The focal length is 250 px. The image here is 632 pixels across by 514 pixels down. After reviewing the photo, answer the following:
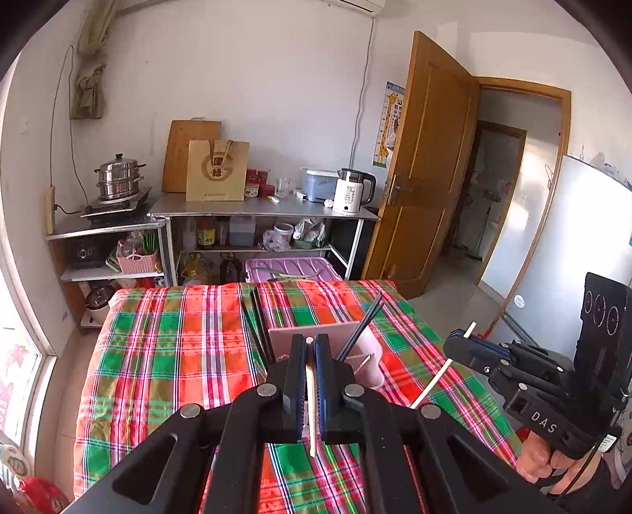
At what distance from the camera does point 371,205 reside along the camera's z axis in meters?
1.516

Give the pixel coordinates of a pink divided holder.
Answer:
(343,333)

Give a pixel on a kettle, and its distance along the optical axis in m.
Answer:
[351,191], 1.257 m

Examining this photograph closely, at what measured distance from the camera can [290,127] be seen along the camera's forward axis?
4.635ft

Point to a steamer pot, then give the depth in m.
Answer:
[120, 177], 0.894 m

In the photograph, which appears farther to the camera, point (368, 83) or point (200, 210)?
point (368, 83)

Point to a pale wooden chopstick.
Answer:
[311,406]

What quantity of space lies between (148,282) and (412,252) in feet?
5.776

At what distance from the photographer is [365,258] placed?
5.144ft

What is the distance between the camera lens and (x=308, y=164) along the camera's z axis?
1564mm

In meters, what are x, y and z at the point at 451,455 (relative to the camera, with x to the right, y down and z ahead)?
(0.037, 0.052, 0.042)

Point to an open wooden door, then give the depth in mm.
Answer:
(427, 157), 1357 mm

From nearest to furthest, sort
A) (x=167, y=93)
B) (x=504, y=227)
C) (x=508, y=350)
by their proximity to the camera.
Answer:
(x=508, y=350)
(x=167, y=93)
(x=504, y=227)

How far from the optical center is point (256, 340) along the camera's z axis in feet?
1.481

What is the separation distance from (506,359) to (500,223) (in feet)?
9.758

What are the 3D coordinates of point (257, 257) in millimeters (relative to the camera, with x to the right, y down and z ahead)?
(-374, 0, 1565)

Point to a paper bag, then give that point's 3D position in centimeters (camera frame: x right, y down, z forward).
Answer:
(217, 171), at (-49.5, -44.4, 113.7)

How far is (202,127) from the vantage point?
118.9cm

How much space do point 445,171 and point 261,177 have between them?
1245mm

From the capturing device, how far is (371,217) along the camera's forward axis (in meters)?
1.365

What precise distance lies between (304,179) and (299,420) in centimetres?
152.3

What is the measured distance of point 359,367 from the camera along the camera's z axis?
1.042ft

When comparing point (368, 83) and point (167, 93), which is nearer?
point (167, 93)
